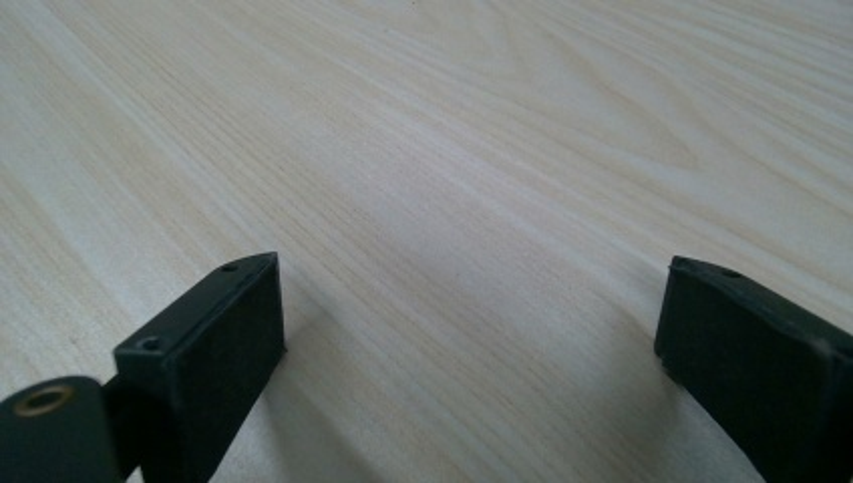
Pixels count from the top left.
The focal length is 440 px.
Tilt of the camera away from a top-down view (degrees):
29
